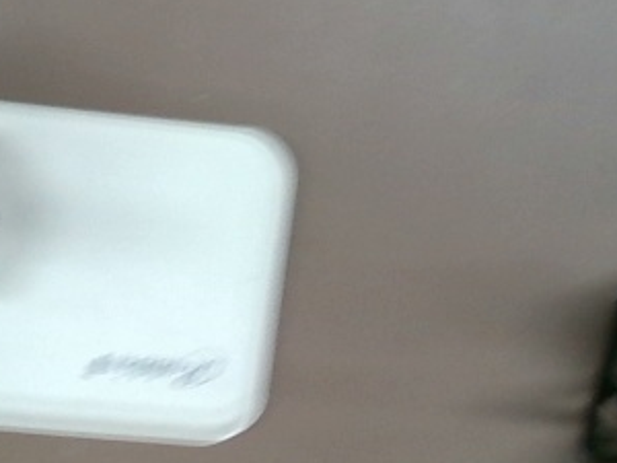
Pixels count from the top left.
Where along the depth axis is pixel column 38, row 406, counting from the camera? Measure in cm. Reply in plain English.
Estimated at 54.3 cm.
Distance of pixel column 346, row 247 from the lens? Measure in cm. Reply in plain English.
54.5 cm.
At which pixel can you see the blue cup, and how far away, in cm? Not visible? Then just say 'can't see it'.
can't see it
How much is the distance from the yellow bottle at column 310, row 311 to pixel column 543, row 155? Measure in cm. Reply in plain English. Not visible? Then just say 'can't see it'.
can't see it
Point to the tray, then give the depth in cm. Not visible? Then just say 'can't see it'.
column 128, row 291, 53.0 cm
